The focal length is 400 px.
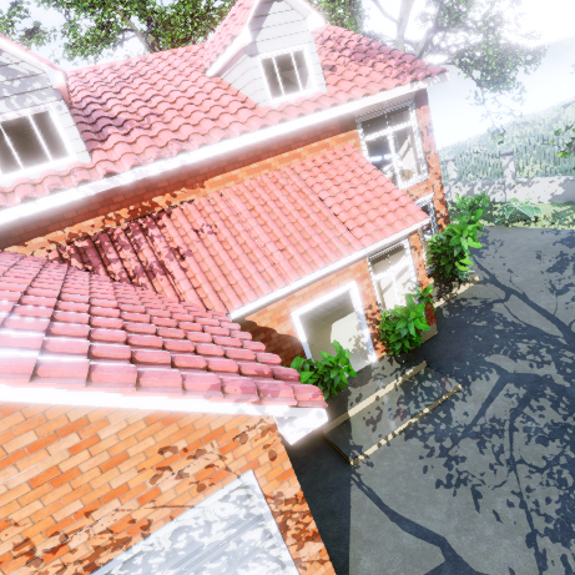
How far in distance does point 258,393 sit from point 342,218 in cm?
617

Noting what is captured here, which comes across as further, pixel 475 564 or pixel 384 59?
pixel 384 59

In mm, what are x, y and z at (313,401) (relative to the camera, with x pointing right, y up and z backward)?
(289, -1219, -4297)

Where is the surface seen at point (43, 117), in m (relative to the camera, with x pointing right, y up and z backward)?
(-4.89, 3.41, -8.16)

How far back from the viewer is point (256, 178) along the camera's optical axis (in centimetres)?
997

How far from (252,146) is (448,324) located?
281 inches

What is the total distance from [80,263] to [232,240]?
10.2ft

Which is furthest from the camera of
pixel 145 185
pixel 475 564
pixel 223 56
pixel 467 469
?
pixel 223 56

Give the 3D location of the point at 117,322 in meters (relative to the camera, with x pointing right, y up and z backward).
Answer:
(-2.08, -0.43, -4.98)

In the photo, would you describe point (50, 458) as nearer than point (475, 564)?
Yes

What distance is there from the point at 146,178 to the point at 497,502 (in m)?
9.03

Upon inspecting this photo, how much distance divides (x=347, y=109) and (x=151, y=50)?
1564 centimetres

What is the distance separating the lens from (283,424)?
13.6ft

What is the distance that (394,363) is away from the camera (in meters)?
9.64

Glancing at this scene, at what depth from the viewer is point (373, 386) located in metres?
9.11

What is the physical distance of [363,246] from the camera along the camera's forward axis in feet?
29.4

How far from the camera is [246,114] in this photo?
9.49 meters

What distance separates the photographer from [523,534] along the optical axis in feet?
18.3

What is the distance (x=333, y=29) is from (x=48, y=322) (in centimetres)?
1413

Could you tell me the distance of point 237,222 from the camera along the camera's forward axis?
29.8 ft

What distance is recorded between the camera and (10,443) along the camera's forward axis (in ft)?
10.9

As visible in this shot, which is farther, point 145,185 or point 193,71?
point 193,71

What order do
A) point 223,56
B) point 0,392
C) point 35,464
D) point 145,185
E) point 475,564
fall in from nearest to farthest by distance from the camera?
point 0,392
point 35,464
point 475,564
point 145,185
point 223,56
